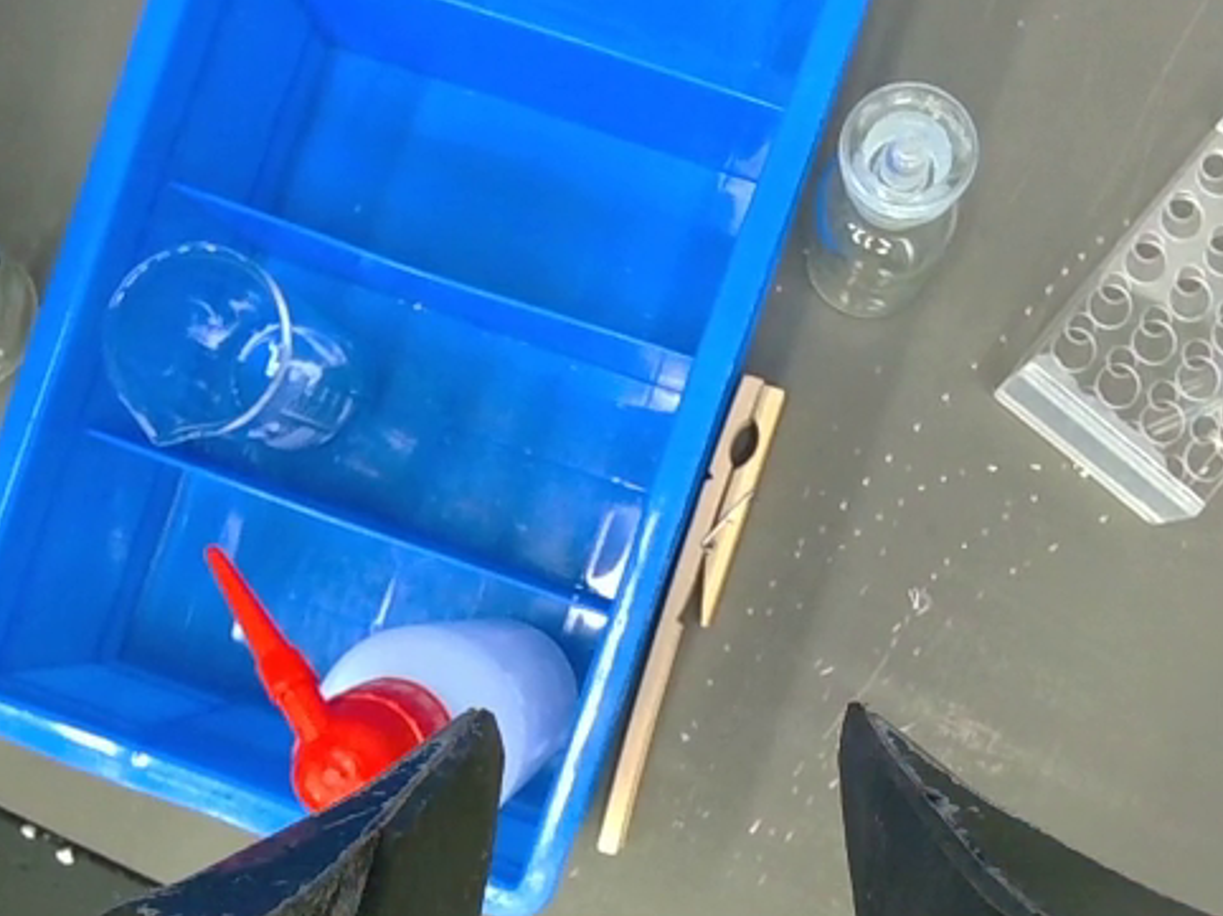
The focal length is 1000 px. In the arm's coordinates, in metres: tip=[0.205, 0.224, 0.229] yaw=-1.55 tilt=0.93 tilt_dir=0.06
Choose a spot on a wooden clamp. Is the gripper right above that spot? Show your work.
Wooden clamp: at (696, 602)
Spot straight below the gripper: (707, 685)
Offset right in the image ≈ -0.004 m
Offset up in the image ≈ 0.030 m
Image right, in the arm's axes = (cos(yaw), sin(yaw)) = (cos(-1.55), sin(-1.55)) = (0.021, -1.000)
Image up, in the arm's axes = (-sin(yaw), cos(yaw)) = (1.000, 0.021)
Move = offset right * image right + offset up * image up = -0.004 * (0.021, -1.000) + 0.030 * (1.000, 0.021) = (0.030, 0.005) m
Target = tip + move = (0.205, 0.224) + (0.030, 0.005) = (0.235, 0.229) m
Length of the move = sqrt(0.030^2 + 0.005^2) = 0.030 m
Lined up (within 0.02 m)? 0.030 >= 0.02, so no
